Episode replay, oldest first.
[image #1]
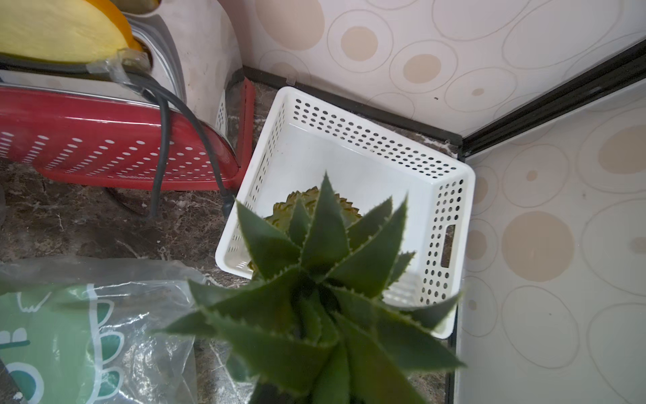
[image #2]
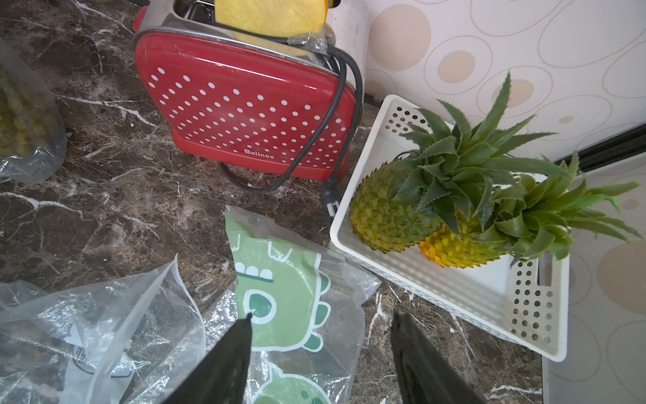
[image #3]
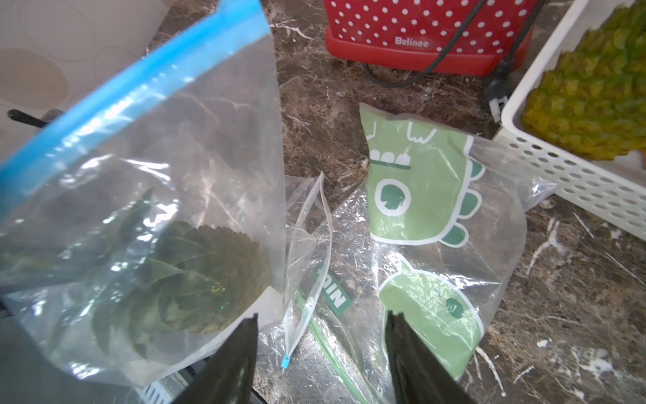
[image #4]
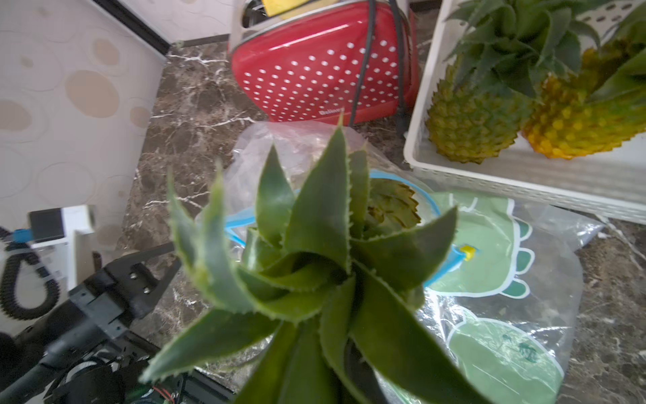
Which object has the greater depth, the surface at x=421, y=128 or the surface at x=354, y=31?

the surface at x=421, y=128

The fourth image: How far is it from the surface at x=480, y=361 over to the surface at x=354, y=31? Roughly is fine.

39 cm

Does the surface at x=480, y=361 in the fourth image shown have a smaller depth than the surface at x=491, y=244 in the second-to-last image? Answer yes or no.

no

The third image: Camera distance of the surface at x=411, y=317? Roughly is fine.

25 cm

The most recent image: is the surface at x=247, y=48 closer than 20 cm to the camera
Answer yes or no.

no

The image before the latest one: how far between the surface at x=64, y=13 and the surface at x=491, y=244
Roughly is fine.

82 cm

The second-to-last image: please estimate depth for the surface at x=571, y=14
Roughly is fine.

23 cm

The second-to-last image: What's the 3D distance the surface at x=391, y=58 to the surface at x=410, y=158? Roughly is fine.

17 cm

